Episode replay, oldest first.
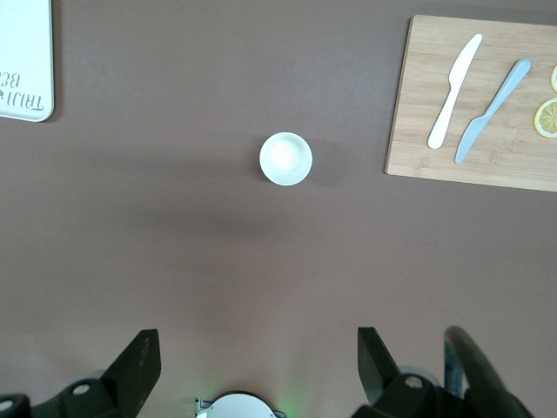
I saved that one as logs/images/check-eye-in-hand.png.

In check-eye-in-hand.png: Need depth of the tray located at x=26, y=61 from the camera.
Around 21.4 inches.

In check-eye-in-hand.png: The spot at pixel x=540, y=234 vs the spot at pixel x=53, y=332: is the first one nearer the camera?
Yes.

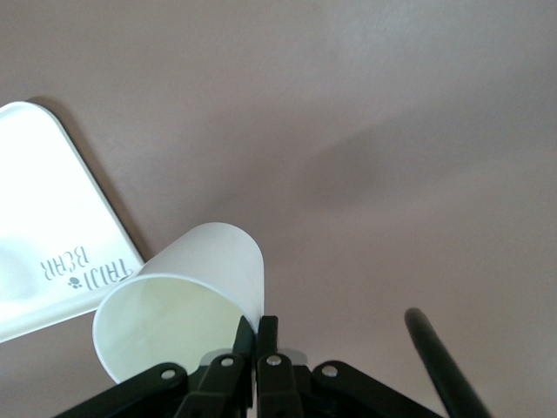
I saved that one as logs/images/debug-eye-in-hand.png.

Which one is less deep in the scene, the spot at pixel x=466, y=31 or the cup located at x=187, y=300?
The cup located at x=187, y=300.

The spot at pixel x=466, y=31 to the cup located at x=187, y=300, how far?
Around 11.3 inches.

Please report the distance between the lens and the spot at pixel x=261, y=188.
Around 12.7 inches.

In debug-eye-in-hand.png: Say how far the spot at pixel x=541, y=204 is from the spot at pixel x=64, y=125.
Around 17.7 inches.

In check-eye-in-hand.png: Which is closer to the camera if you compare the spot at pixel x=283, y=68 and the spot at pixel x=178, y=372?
The spot at pixel x=283, y=68.

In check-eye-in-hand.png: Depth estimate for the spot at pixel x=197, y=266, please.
Around 24.5 inches.

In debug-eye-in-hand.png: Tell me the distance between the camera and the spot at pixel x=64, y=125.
Around 12.5 inches.

